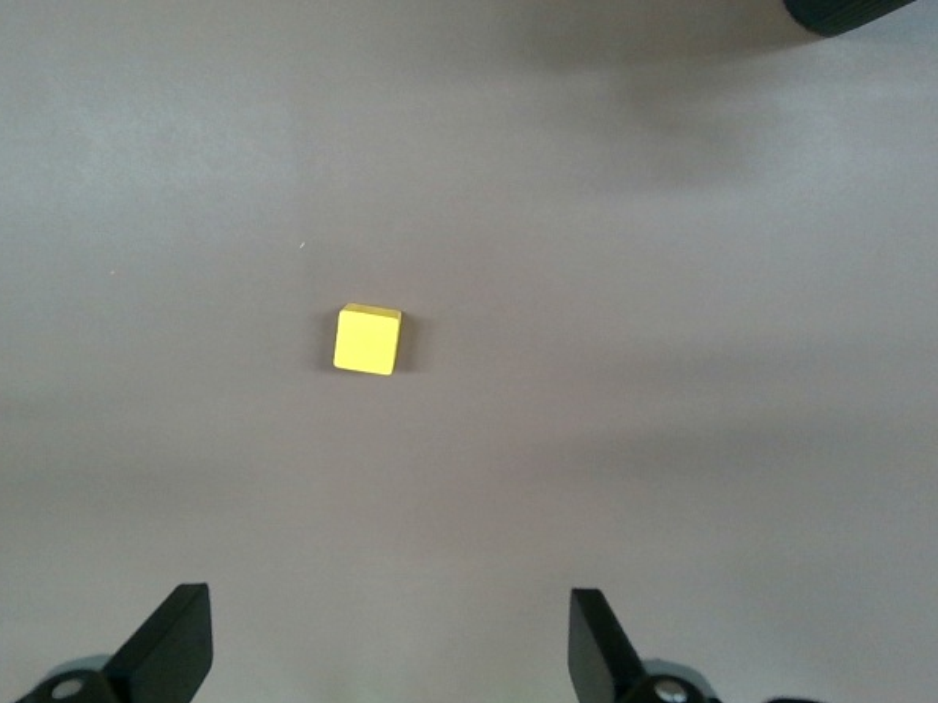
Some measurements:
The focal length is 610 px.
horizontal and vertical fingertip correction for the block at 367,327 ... left by 4.3 cm, then up by 6.4 cm
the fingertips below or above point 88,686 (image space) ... above
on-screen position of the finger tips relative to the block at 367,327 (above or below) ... below
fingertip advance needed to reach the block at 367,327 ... 35.1 cm
